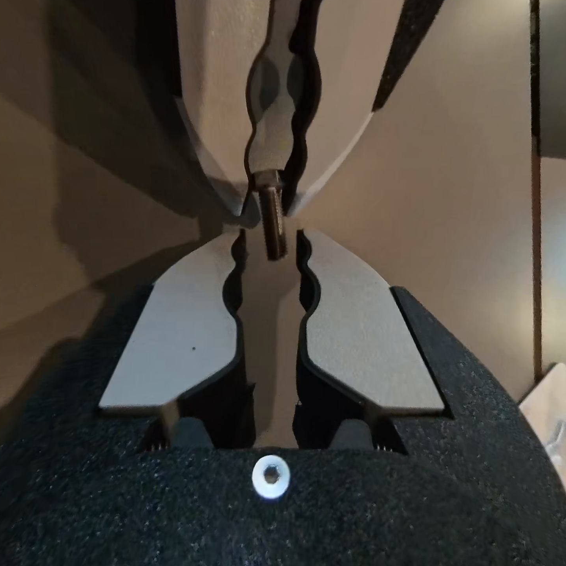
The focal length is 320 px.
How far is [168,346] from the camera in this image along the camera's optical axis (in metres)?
0.07

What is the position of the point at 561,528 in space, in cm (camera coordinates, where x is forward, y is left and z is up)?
(5.1, -4.0, -3.5)

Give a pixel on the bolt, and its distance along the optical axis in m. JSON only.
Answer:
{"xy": [273, 224], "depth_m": 0.128}

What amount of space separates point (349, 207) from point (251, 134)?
98 millimetres

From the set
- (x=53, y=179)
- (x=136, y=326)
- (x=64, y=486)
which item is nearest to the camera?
(x=64, y=486)

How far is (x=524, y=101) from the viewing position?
300mm

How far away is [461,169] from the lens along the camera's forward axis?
9.92 inches

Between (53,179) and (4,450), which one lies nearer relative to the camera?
(4,450)

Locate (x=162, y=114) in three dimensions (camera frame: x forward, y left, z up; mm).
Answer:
(128, 52, 73)

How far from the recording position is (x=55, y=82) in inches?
4.22

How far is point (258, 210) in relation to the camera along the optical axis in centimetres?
15.7

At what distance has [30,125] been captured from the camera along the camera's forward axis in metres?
0.10

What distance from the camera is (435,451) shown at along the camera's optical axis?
58 millimetres

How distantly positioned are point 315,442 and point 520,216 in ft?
0.95

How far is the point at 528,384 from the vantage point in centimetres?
34.9

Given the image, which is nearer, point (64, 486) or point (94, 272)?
point (64, 486)

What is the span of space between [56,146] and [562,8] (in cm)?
50.7

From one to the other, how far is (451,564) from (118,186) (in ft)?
0.46
